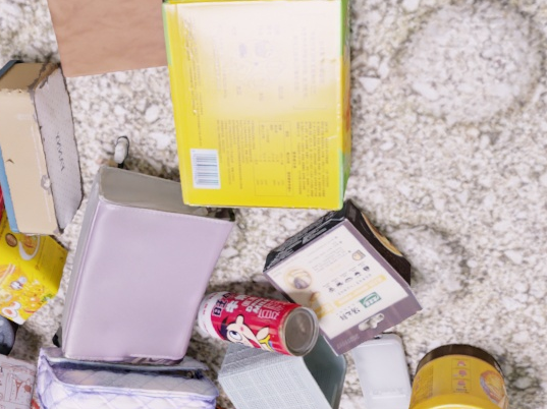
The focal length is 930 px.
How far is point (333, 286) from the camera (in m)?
0.940
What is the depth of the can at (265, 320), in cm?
99.2
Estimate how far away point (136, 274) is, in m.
0.940
